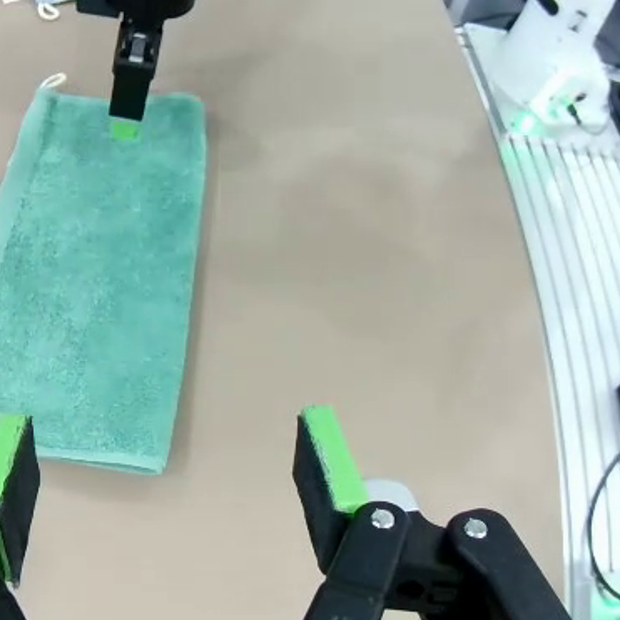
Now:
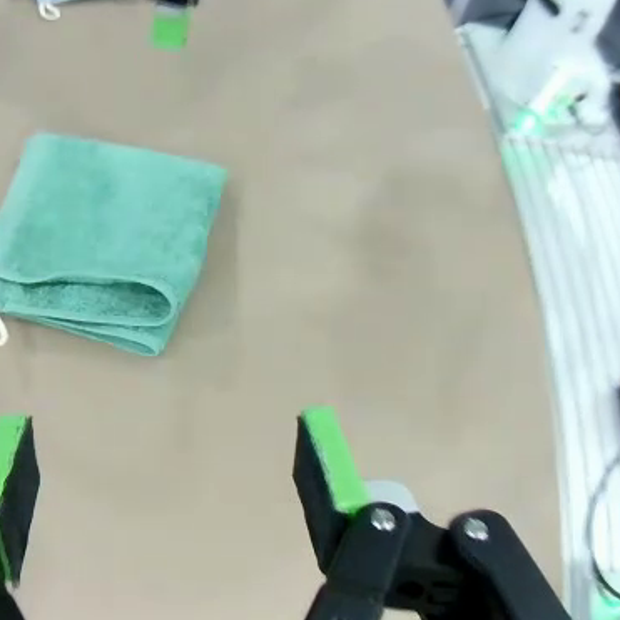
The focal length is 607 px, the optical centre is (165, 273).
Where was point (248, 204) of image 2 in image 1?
[246, 205]
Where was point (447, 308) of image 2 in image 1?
[446, 308]
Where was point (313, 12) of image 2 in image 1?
[312, 12]
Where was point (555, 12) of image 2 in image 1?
[554, 12]
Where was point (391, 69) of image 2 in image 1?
[390, 69]
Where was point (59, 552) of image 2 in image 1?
[57, 553]
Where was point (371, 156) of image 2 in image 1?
[370, 156]
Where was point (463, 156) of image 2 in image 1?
[462, 156]
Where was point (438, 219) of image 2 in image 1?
[437, 219]
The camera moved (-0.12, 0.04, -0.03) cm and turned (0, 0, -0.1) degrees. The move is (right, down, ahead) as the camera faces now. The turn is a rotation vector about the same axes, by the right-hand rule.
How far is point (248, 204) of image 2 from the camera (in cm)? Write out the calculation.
Match in image 1: (246, 205)
Lens distortion: small
With the camera's turn undone = (246, 205) rotated by (0, 0, 0.1) degrees = (246, 205)
Disparity in x = 246 - 248 = -2 px, too small to triangulate
Depth: about 51.9 cm
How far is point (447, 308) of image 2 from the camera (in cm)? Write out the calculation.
Match in image 1: (446, 308)
Lens distortion: too large to triangulate
Depth: about 47.2 cm
